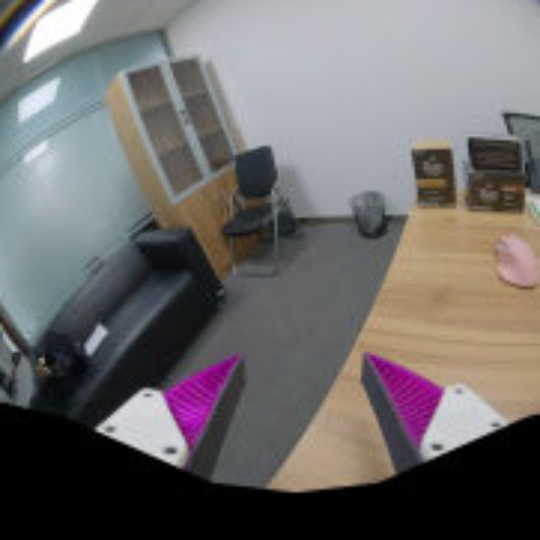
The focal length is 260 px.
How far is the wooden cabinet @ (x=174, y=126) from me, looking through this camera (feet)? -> The image puts the wooden cabinet @ (x=174, y=126) at a depth of 5.3 feet.
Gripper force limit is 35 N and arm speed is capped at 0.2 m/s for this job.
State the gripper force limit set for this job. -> The gripper force limit is 35 N.
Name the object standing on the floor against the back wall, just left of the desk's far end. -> It is a dark mesh waste bin.
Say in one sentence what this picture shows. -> A wide-angle view of an office with a wooden desk, a black sofa, a chair and a tall cabinet, seen from behind a gripper with two magenta-lined fingers.
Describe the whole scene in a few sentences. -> This is an office with a grey floor, a white wall and a frosted glass partition on the left. A black sofa sits along the partition, with a tall cabinet, a black chair and a waste bin further back. On the right is a wooden desk holding some boxes and a pink mouse, and two gripper fingers reach in from the bottom.
